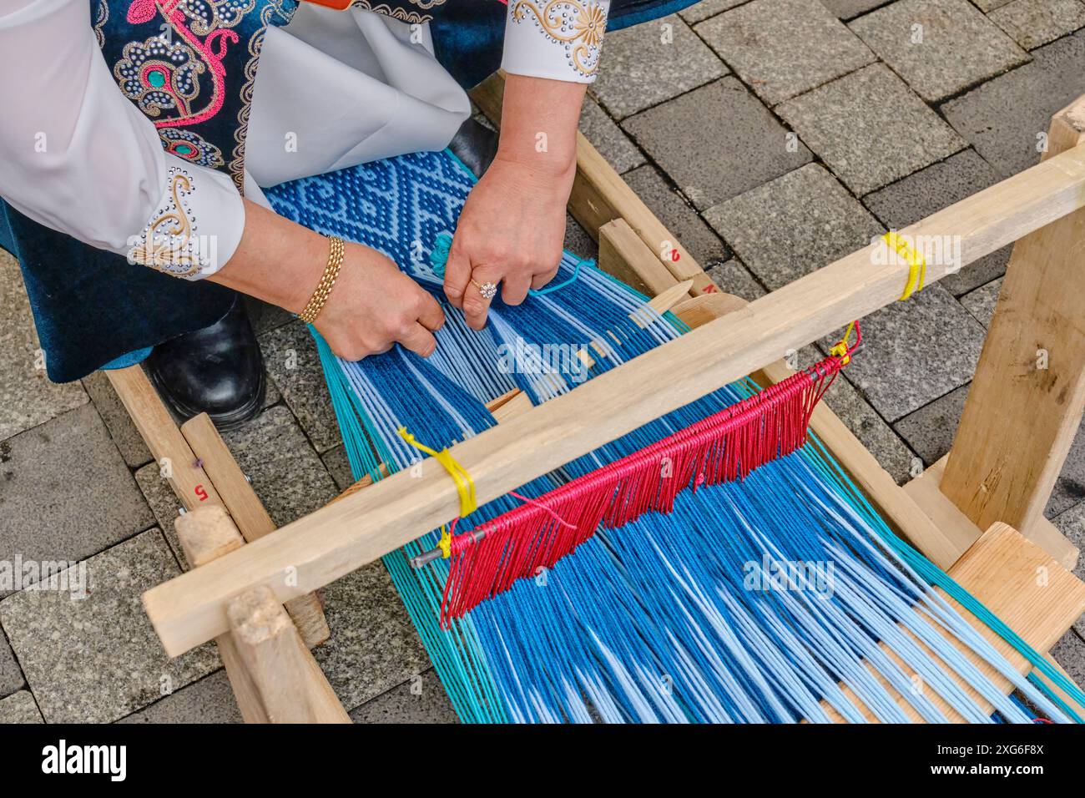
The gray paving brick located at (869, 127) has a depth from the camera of 1.71 metres.
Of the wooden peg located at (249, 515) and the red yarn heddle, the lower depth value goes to the red yarn heddle.
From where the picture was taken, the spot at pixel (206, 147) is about 1.31 metres away.
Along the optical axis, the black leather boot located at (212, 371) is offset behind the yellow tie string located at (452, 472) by 0.46 metres.
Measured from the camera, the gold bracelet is 1.28 metres away.
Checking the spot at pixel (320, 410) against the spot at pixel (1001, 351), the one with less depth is the spot at pixel (1001, 351).
